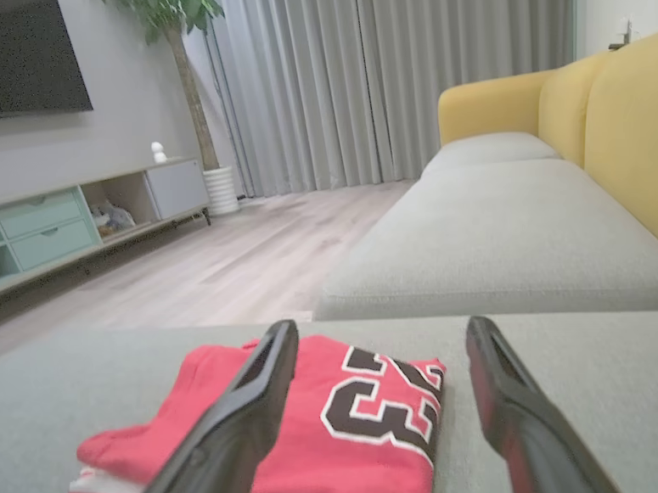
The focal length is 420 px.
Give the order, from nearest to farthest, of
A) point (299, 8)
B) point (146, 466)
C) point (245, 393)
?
point (245, 393)
point (146, 466)
point (299, 8)

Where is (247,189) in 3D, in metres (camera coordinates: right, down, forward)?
(-0.776, -0.539, 4.268)

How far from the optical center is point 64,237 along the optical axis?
2180 millimetres

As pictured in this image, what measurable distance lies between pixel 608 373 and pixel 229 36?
164.96 inches

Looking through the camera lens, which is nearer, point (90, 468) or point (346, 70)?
point (90, 468)

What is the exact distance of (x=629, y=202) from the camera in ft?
2.854

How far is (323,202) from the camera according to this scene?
10.871 ft

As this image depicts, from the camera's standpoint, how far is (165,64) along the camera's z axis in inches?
135.92

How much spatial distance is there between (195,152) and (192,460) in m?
3.811

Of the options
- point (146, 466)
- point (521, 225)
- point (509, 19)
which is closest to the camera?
point (146, 466)

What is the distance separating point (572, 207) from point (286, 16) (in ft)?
11.487

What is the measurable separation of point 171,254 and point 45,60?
3.894 ft

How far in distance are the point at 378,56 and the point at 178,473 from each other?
149.86 inches

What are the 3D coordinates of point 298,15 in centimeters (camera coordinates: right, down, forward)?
(-23.0, -184.6, 363.0)

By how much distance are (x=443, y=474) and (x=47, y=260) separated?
232.4 centimetres

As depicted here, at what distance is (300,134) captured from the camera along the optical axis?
12.911 ft

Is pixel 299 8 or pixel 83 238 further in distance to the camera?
pixel 299 8

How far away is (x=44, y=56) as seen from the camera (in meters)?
2.468

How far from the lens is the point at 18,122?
236.1 cm

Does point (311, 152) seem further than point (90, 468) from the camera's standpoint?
Yes

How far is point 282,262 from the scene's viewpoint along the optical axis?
2019mm

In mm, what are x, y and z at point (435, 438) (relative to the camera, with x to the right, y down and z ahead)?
(63, 113, 230)

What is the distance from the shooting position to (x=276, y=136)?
4.016 m
